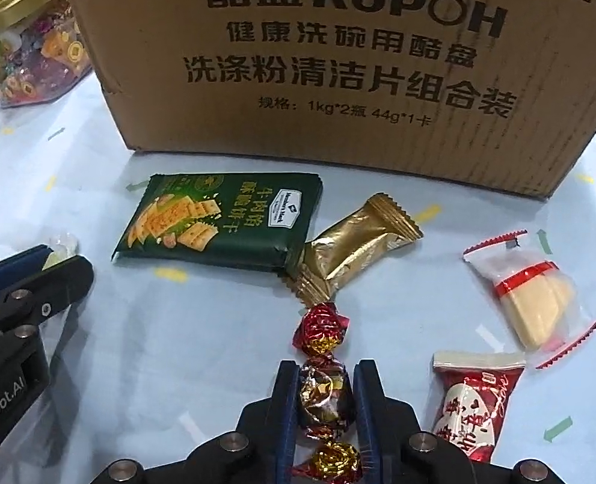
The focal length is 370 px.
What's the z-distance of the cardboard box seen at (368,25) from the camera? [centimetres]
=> Approximately 11.1 centimetres.
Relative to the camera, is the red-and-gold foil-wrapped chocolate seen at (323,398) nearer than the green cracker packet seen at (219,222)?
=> yes
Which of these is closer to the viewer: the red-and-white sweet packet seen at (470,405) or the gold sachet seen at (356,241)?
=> Closer: the red-and-white sweet packet
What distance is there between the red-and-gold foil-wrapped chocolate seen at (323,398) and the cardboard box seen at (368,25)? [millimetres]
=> Estimated: 124 millimetres.
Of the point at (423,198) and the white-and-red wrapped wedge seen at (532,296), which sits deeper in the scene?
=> The point at (423,198) lies farther out.
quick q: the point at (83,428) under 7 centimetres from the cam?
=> no
